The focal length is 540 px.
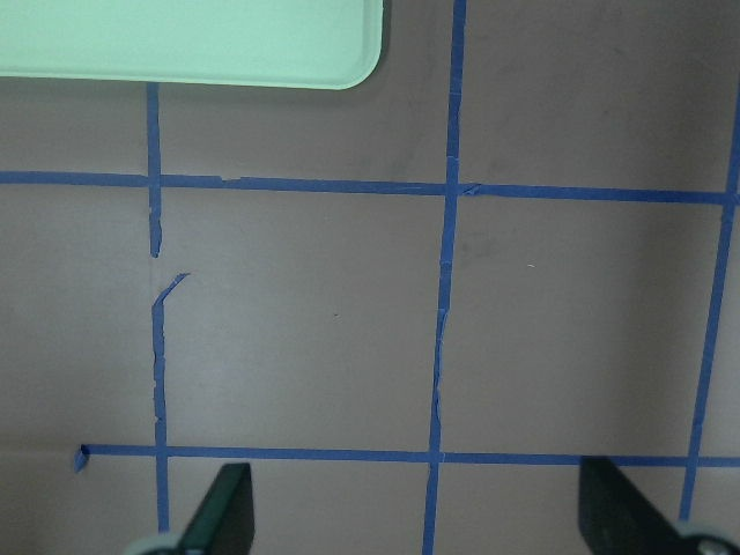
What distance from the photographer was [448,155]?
44.1 cm

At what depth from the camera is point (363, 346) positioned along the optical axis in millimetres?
466

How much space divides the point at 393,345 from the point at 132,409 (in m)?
0.24

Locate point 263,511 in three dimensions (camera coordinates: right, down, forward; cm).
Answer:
(-9.9, 21.2, 48.9)

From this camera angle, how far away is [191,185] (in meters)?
0.44

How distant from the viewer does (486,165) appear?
443 millimetres

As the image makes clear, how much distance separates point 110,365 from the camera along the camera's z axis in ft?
1.52

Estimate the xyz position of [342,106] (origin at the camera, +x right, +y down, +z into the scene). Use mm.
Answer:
(-23, -139, 433)

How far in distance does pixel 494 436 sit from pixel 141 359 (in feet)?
1.04

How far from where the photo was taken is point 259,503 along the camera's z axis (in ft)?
1.60

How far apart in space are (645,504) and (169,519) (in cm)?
47.5

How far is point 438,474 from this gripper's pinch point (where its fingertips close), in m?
0.35

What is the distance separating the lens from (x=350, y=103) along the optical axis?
432 mm

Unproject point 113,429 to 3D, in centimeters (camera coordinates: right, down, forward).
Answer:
(-22.8, 13.3, 47.3)

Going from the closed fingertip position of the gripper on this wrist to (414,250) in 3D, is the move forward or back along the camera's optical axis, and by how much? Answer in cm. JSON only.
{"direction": "forward", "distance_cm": 29.3}

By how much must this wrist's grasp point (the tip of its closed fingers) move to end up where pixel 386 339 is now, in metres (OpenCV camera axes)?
(0.001, -0.006, 0.305)

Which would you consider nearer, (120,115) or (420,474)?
(120,115)

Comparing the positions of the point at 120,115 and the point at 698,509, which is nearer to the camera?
the point at 120,115

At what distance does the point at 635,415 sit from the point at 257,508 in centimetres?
35.2

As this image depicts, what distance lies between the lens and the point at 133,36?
418mm

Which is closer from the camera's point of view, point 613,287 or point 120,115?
point 120,115

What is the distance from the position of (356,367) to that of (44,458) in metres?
0.29

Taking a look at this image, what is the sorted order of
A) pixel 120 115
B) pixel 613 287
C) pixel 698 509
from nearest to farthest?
pixel 120 115
pixel 613 287
pixel 698 509

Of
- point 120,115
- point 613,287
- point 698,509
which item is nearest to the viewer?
point 120,115

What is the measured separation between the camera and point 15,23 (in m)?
0.41

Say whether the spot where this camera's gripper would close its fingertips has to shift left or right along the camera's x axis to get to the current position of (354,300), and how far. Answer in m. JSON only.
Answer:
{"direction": "left", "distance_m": 0.027}
